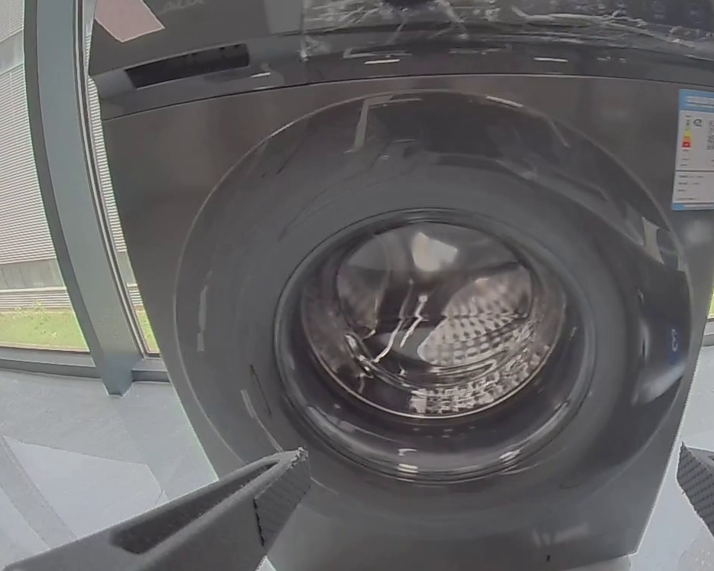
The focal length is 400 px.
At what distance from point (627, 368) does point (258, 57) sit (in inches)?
17.13

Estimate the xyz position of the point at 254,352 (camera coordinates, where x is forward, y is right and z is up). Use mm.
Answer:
(383, -97, -63)

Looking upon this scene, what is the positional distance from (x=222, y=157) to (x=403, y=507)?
0.43 meters

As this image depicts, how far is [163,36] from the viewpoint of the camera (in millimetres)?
289

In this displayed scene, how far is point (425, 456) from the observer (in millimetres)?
439

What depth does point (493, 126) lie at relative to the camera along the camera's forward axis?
0.27 meters

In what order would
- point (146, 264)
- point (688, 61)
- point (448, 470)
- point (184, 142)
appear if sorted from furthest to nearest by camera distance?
1. point (448, 470)
2. point (146, 264)
3. point (184, 142)
4. point (688, 61)

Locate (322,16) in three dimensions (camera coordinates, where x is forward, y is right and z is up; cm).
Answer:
(26.0, -3.6, 19.3)

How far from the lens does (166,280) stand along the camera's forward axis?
0.39m

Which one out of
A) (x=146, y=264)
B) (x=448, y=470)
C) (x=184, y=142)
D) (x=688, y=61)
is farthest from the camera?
(x=448, y=470)

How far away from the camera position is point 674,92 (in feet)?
0.74

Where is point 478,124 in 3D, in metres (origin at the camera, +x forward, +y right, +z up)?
(0.276, 0.087, 0.123)

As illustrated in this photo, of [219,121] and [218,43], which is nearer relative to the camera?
[218,43]

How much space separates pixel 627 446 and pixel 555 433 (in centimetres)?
9.3

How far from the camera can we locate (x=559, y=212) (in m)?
0.28

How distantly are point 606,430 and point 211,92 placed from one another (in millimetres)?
508

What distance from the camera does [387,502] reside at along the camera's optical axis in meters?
0.46

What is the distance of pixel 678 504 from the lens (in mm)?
529

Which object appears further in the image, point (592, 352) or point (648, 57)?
point (592, 352)

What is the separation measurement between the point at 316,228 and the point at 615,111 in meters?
0.26

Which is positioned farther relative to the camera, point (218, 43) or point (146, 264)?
point (146, 264)

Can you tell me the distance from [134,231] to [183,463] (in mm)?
756

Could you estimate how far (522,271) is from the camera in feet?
1.12
